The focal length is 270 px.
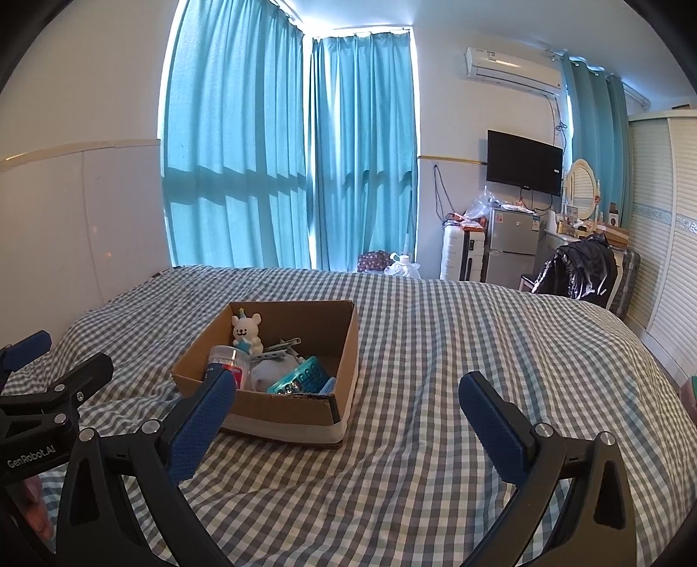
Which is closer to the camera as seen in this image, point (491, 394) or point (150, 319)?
point (491, 394)

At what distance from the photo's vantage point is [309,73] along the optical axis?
1.796m

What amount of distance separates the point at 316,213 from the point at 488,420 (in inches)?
94.27

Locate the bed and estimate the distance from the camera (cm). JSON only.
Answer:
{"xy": [457, 349], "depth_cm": 42.6}

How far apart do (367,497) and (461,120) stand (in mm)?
2387

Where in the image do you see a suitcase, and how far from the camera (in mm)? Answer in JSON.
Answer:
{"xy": [461, 255], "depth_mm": 1748}

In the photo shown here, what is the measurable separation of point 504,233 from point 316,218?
1.575m

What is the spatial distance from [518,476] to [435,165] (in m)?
2.283

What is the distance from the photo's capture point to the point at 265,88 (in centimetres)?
126.1

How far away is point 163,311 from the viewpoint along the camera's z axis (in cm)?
57.8

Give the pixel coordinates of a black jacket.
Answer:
(579, 271)

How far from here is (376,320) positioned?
0.538m

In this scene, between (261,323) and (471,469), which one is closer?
(471,469)

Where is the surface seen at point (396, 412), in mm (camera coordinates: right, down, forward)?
(66, 163, 340)

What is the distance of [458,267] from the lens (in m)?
1.789

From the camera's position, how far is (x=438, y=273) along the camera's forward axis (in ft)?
7.393

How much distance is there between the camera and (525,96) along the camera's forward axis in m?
1.440

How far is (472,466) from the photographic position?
228 mm

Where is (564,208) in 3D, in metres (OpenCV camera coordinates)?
(1.807, -0.711, 1.623)

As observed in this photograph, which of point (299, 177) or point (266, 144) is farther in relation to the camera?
point (299, 177)

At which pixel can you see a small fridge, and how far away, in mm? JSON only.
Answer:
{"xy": [512, 244], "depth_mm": 1654}
